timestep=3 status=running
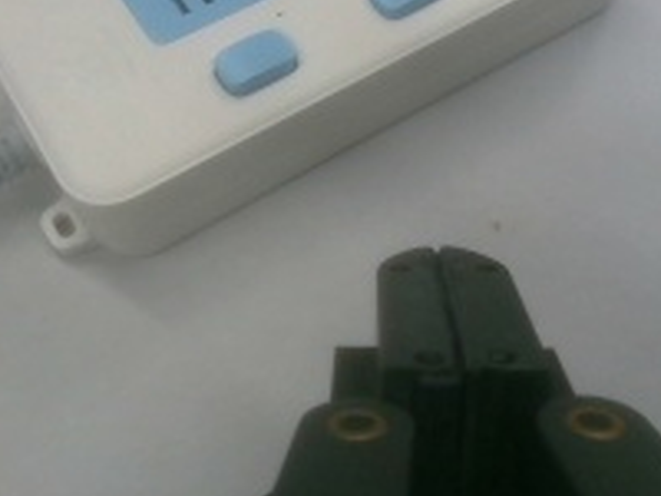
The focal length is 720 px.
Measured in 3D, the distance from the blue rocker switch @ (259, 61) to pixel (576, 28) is 10 cm.
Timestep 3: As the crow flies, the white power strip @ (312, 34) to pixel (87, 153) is 6 cm.
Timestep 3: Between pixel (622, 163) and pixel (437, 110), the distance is 5 cm.
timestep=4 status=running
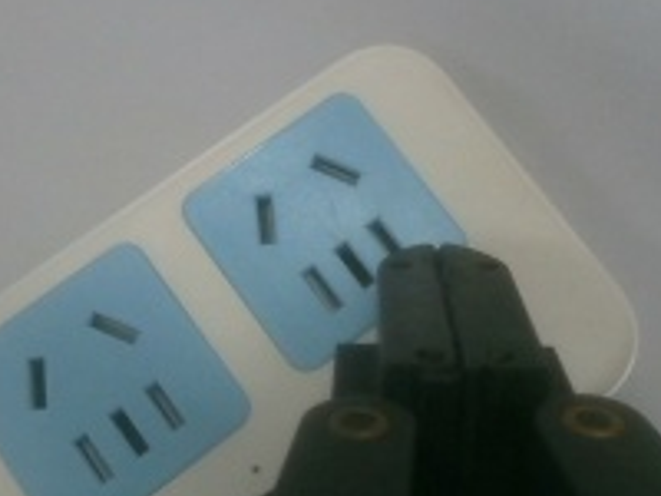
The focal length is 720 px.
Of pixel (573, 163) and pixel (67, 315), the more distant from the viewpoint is pixel (573, 163).
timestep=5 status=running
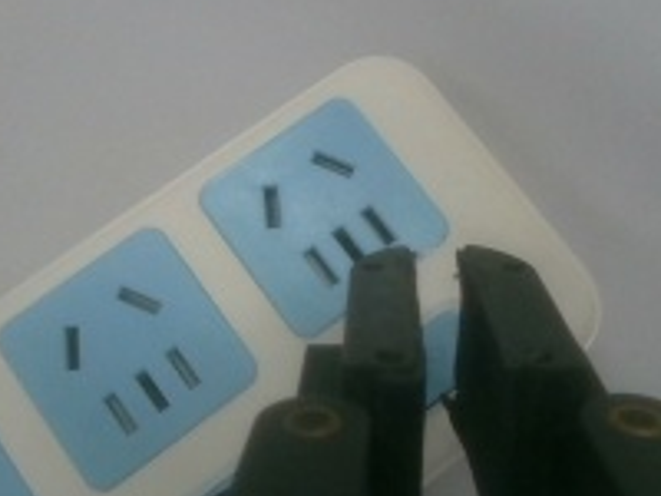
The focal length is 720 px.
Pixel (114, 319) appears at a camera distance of 13 cm.
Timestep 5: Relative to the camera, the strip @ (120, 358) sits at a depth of 12 cm.
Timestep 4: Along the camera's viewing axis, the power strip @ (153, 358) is 11 cm out.
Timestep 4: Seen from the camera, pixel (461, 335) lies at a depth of 8 cm.
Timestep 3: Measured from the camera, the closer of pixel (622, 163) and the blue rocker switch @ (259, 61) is the blue rocker switch @ (259, 61).
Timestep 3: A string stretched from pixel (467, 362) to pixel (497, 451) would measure 1 cm.
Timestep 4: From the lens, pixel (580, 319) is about 11 cm away.
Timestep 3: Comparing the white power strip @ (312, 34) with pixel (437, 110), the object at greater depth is pixel (437, 110).
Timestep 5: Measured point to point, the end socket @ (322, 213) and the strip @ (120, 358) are 4 cm apart.
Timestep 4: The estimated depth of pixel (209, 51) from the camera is 15 cm.
